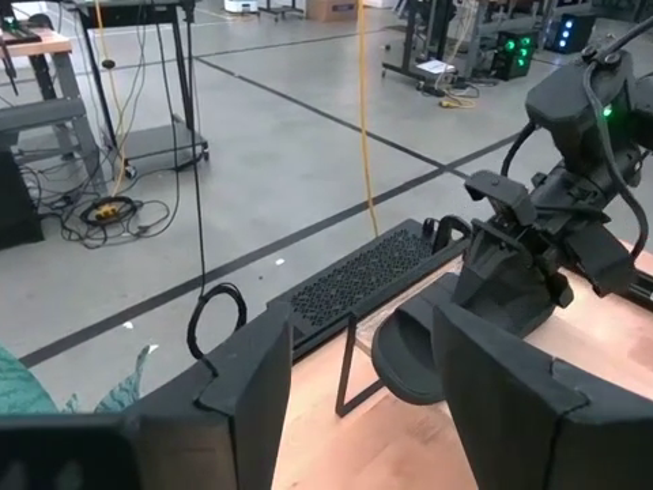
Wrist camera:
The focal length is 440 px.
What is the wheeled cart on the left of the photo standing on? The wheeled cart is standing on the grey floor.
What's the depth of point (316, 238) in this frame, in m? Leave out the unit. 2.29
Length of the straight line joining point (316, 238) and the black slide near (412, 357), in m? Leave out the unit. 1.90
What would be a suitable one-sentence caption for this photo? A black robot arm reaches over a light wooden table in a workshop with cables and carts in the background.
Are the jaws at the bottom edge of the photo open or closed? Open
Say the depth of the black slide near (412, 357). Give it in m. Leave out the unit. 0.39
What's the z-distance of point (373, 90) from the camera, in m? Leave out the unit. 4.34
